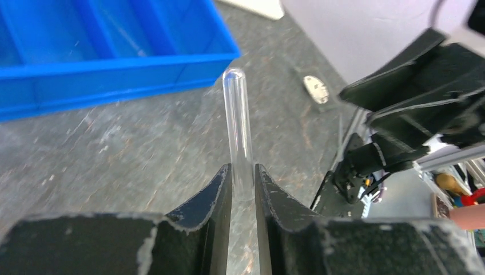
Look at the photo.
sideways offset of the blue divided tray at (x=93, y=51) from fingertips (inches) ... left 8.1
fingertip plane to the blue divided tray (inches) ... 8.8
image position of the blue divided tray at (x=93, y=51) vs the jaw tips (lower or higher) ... higher
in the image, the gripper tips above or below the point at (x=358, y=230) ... above
